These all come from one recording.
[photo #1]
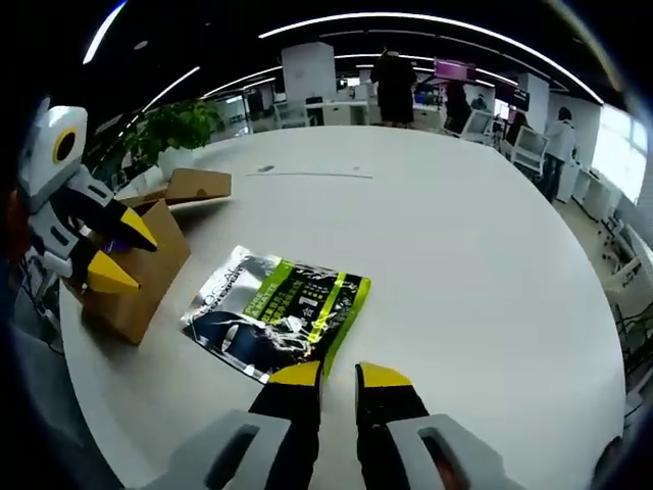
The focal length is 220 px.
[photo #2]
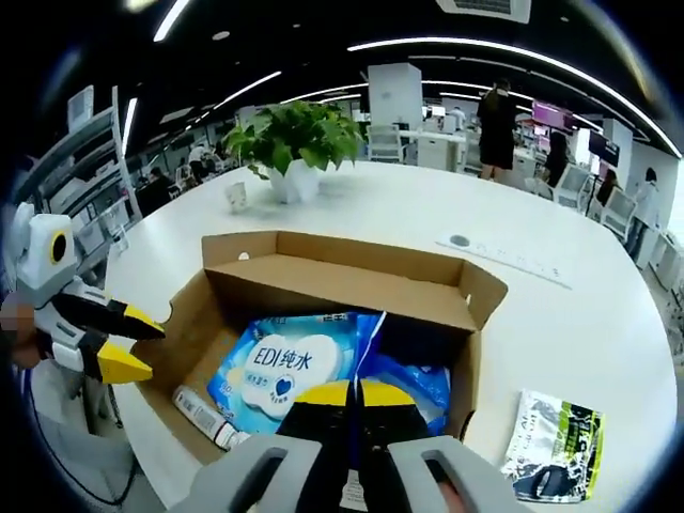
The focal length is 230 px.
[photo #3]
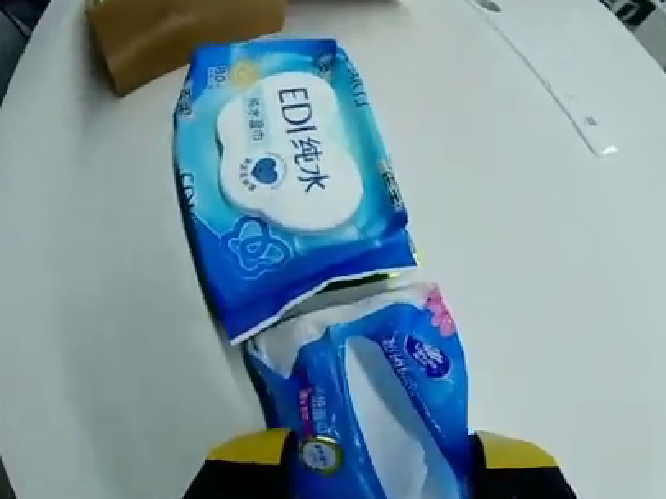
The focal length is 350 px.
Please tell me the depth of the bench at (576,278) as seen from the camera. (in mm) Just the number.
213
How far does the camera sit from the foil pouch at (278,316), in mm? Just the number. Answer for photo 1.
176
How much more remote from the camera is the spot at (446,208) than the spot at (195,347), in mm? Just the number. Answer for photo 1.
129
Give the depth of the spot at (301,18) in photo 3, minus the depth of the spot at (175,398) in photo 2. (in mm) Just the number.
121
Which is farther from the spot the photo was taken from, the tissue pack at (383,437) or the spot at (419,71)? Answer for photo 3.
spot at (419,71)
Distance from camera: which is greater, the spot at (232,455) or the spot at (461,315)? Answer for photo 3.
spot at (461,315)
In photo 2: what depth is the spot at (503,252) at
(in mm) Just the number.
359
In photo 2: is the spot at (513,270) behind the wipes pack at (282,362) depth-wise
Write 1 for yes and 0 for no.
1
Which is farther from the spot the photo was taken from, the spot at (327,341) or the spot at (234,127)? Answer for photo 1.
spot at (234,127)
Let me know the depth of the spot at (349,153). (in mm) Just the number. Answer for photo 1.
487
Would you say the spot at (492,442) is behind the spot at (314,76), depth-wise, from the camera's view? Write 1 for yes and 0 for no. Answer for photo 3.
0
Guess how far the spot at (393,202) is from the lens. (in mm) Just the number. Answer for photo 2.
559
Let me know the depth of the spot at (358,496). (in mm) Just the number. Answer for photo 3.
105
